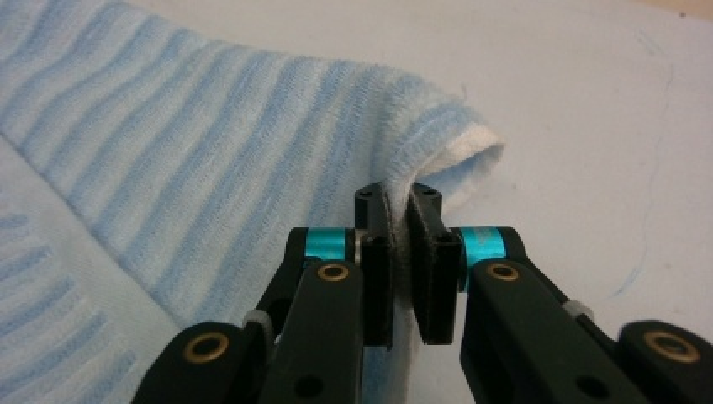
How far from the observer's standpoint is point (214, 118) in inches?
5.87

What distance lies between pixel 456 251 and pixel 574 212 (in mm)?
91

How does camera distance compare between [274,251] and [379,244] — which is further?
[274,251]

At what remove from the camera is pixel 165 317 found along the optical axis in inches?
3.89

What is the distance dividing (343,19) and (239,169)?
12.2cm

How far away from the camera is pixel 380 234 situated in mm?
79

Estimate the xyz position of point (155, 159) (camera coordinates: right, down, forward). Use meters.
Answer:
(-0.076, -0.017, 0.139)

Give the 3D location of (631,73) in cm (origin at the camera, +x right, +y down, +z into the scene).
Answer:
(13.8, -6.5, 18.0)

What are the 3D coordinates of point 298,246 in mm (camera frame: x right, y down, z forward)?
(-13, 10, 82)

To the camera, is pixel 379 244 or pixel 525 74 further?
pixel 525 74

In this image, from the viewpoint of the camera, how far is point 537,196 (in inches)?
5.68

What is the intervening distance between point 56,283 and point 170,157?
56 millimetres

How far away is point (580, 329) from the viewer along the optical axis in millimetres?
53

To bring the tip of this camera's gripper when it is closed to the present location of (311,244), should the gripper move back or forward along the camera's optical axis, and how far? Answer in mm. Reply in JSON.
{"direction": "back", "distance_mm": 30}

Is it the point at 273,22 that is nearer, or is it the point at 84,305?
the point at 84,305

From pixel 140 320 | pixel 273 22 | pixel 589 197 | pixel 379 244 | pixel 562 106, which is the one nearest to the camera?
pixel 379 244

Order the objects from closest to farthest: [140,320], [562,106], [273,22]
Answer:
[140,320]
[562,106]
[273,22]

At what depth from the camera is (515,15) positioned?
0.206m

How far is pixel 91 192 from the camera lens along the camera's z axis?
0.426 feet

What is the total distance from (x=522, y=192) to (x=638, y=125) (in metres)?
0.070

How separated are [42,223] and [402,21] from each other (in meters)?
0.189

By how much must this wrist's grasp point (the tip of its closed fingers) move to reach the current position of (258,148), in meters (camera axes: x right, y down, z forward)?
(-0.045, -0.028, 0.021)

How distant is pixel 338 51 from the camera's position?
0.190 metres

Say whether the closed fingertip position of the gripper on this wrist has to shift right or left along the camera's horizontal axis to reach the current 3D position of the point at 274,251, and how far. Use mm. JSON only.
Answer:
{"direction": "left", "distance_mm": 34}

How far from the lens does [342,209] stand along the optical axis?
114 millimetres

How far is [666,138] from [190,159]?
0.656ft

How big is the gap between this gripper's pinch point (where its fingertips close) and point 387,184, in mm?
17
